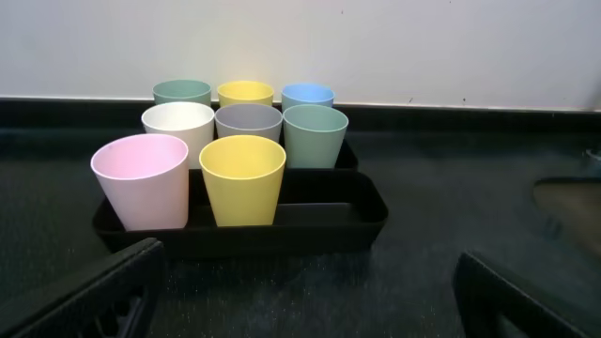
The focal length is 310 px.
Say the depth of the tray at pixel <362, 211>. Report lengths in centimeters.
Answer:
It's roughly 34.1 cm from the lens.
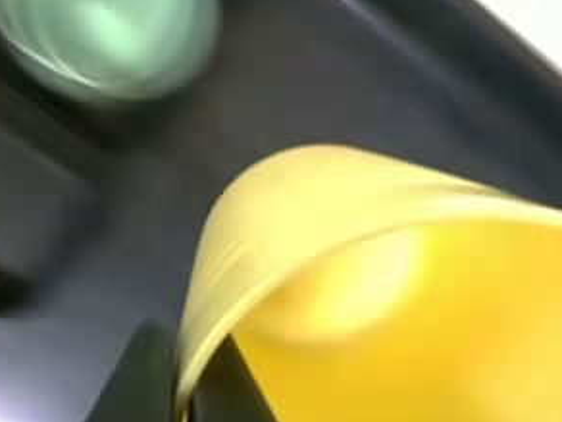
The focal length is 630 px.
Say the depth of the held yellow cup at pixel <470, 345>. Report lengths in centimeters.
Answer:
It's roughly 13.4 cm from the lens.
